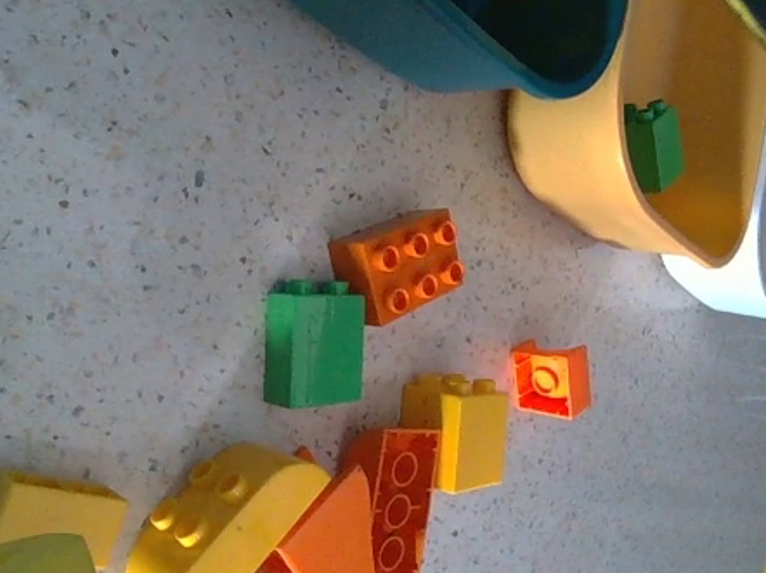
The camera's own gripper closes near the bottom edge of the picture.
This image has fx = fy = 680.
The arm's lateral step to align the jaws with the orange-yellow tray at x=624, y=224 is 0.09 m right.
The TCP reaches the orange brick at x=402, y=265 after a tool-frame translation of 0.01 m left, 0.02 m down and 0.16 m forward.
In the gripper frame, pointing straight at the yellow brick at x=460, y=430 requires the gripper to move down.
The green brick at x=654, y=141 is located 0.31 m from the end effector's fingertips.
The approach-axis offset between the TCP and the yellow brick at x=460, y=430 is 0.15 m.
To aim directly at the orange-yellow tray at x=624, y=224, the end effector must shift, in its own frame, down.
